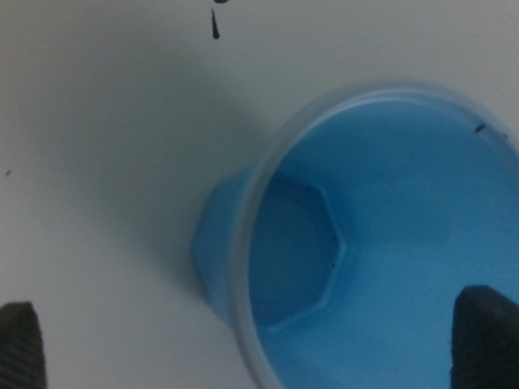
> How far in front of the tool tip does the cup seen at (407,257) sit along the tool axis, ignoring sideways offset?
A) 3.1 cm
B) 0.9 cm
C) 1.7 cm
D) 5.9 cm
D
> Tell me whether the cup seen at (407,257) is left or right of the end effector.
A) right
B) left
A
